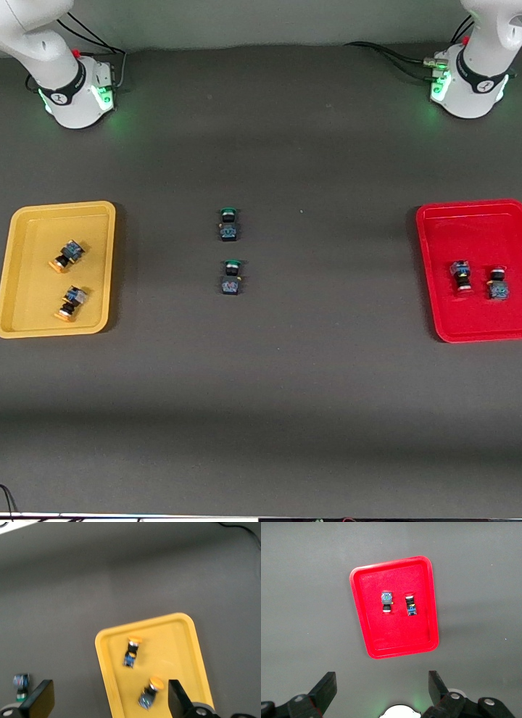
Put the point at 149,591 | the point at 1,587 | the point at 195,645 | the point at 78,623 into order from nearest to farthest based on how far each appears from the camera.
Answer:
the point at 195,645
the point at 149,591
the point at 78,623
the point at 1,587

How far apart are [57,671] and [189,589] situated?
1.487 feet

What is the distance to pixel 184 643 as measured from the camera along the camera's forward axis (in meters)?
0.524

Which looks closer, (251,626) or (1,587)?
(251,626)

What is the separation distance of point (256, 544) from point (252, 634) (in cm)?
22.3

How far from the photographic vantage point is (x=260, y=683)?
0.504 meters

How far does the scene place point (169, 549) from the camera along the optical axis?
1.718 ft

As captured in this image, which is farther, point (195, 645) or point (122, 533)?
point (122, 533)

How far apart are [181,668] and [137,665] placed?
119mm

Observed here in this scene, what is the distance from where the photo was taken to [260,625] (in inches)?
19.62

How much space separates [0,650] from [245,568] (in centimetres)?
76.2

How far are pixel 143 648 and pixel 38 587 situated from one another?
371mm

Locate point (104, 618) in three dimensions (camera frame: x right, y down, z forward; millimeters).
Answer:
(-74, -5, 558)

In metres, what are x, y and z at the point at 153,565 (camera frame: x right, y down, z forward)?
(0.062, -0.147, 0.532)

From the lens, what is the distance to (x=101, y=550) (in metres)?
0.552

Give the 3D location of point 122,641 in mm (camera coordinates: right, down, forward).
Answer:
(-23, 59, 549)

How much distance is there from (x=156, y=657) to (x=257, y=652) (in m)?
0.248

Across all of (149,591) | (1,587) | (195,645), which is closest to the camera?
(195,645)

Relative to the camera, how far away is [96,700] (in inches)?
22.57

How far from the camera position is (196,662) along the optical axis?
0.502m

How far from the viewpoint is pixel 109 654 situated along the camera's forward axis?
55.7 centimetres

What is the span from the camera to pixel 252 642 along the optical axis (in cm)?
50.2
